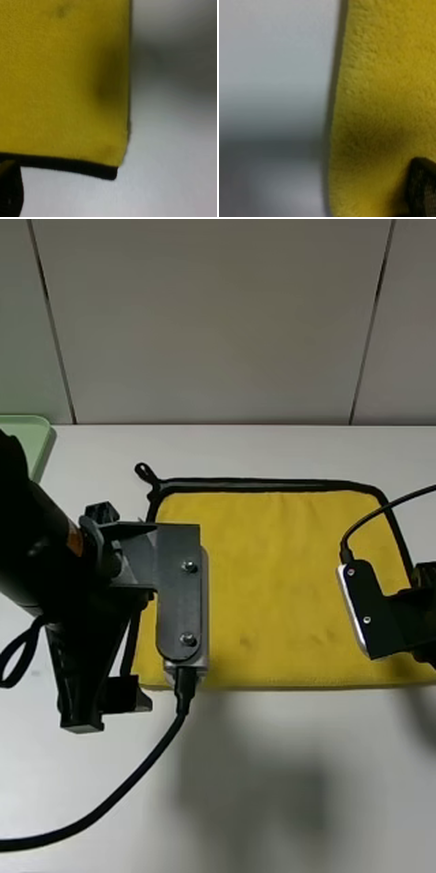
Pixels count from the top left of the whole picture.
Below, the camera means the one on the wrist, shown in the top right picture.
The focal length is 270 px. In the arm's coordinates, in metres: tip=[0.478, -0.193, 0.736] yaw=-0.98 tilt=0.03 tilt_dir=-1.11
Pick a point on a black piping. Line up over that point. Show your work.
Black piping: at (333, 104)
Going straight down, the gripper lands at: (297, 174)
Error right in the image ~ 0.014 m
Error up in the image ~ 0.033 m
Image right, in the arm's axes = (cos(yaw), sin(yaw)) = (cos(-0.98), sin(-0.98)) = (0.557, -0.830)
Image up, in the arm's axes = (-sin(yaw), cos(yaw)) = (0.830, 0.557)
Move = error right * image right + error up * image up = 0.014 * (0.557, -0.830) + 0.033 * (0.830, 0.557) = (0.035, 0.007) m
Goal = tip + move = (0.478, -0.193) + (0.035, 0.007) = (0.513, -0.186) m
Distance to move = sqrt(0.035**2 + 0.007**2) = 0.036 m
Lined up before the move (within 0.02 m)? 0.036 >= 0.02, so no
